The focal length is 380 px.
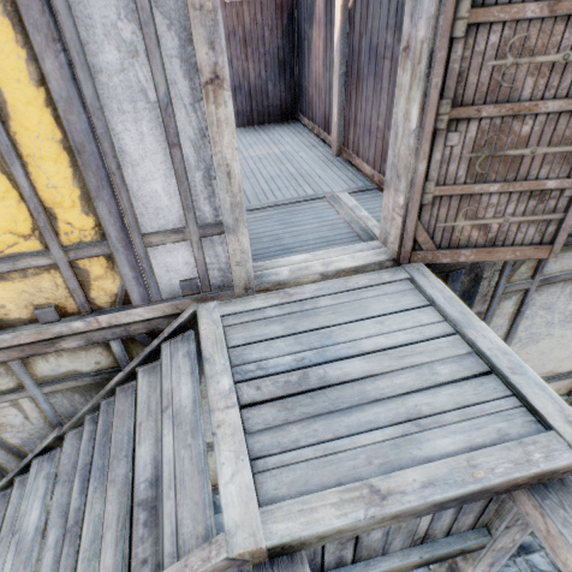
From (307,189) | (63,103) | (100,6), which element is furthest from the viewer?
(307,189)

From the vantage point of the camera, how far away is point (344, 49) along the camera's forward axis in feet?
16.5

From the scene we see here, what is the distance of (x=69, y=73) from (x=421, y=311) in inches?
102

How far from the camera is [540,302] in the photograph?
166 inches

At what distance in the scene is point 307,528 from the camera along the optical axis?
163 centimetres

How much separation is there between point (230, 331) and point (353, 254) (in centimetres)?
131

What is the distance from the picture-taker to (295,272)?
3.18 meters

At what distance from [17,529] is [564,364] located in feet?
20.3

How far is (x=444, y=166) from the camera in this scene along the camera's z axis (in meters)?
2.77

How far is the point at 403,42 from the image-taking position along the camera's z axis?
8.73 feet

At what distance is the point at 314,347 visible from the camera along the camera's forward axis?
2.55 meters

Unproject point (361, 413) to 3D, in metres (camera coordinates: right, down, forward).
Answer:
(0.41, 0.71, 2.12)

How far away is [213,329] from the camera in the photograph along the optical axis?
2.69 m

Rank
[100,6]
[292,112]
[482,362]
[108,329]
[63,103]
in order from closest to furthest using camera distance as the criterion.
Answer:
[100,6]
[63,103]
[482,362]
[108,329]
[292,112]

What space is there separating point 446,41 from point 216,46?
1315 millimetres

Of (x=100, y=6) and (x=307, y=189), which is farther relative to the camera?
(x=307, y=189)

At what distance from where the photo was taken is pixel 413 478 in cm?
180

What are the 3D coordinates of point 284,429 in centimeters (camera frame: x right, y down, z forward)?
(-1, 79, 205)

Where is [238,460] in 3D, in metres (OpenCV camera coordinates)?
(-0.24, 0.88, 1.88)

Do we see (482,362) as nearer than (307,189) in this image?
Yes

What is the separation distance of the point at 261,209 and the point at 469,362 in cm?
294

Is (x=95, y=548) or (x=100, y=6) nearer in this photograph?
(x=100, y=6)

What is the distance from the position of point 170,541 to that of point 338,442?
3.17 ft
